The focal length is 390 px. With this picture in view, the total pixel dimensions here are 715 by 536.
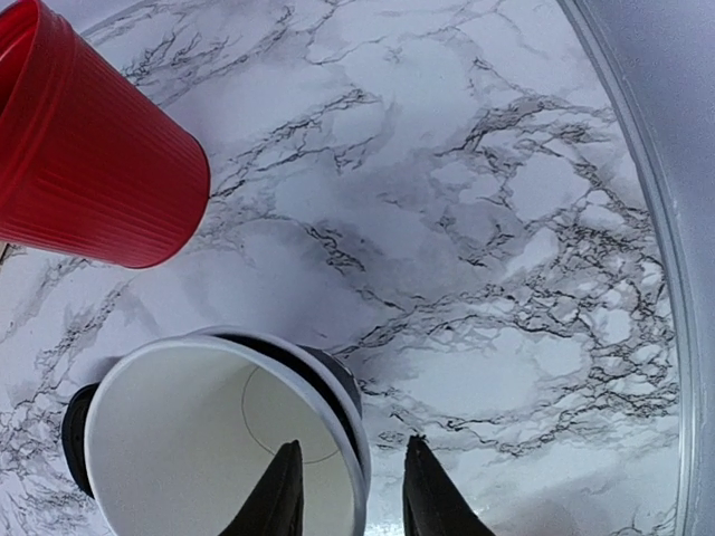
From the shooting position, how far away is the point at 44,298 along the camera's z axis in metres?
0.25

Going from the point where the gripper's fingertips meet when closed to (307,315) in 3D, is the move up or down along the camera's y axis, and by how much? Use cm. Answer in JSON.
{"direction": "up", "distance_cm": 2.3}

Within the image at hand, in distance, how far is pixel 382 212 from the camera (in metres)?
0.22

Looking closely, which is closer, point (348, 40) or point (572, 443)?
point (572, 443)

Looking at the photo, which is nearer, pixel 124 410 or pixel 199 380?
pixel 124 410

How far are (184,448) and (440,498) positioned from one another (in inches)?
4.32

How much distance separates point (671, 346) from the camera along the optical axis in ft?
0.62

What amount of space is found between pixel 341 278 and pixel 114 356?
6.74 inches

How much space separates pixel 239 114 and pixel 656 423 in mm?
353

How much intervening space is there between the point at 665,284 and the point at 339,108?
0.25 metres

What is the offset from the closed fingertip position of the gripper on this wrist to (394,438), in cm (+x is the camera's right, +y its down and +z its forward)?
(2.6, 4.8, 11.2)

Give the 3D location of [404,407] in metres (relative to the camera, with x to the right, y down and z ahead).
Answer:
(0.032, 0.081, 0.207)

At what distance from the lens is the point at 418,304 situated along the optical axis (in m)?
0.21

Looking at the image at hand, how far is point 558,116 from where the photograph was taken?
21.9cm

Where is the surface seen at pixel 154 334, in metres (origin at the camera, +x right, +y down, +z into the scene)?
(-0.128, 0.046, 0.231)

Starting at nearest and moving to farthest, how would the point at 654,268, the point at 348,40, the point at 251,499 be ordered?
the point at 251,499 < the point at 654,268 < the point at 348,40

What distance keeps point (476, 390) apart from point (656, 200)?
0.20 m

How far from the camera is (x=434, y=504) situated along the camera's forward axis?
6.4 cm

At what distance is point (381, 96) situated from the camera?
0.23 meters

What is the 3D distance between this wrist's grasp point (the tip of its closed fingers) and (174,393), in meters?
0.07

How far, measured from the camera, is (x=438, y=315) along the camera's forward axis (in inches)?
8.36

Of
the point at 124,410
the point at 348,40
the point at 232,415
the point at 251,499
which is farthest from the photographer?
the point at 348,40

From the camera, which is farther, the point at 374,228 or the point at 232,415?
the point at 374,228

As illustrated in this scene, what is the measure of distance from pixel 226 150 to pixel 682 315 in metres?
0.34

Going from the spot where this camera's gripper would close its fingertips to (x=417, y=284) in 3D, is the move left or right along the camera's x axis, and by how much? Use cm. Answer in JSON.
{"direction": "right", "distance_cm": 3.8}

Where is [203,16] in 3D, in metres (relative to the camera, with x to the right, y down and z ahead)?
(-0.123, -0.212, 0.266)

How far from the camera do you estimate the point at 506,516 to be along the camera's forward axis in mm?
189
